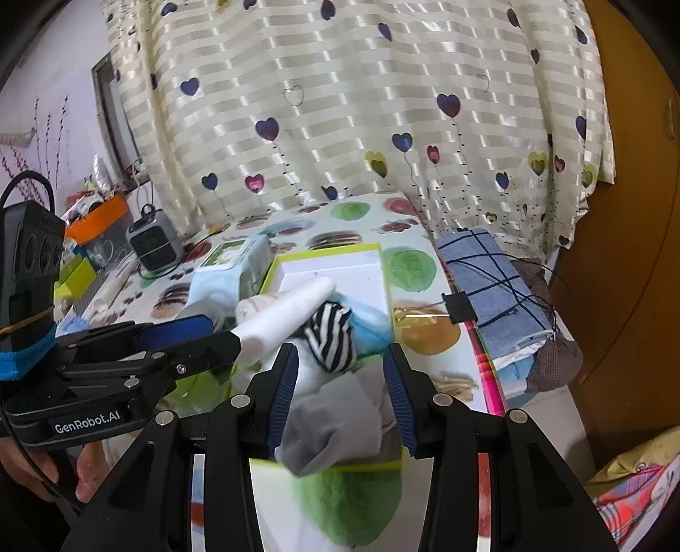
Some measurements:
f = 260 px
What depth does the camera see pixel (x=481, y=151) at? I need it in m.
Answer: ~0.533 meters
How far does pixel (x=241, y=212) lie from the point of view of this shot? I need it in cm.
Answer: ~65.0 centimeters
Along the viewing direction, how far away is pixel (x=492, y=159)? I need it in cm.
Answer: ~53.5 centimeters
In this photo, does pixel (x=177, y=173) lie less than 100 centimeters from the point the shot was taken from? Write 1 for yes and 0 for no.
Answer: 1
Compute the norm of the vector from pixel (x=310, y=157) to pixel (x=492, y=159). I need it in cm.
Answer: ~47.0 centimeters
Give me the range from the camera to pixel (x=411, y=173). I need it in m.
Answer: ~0.557 meters
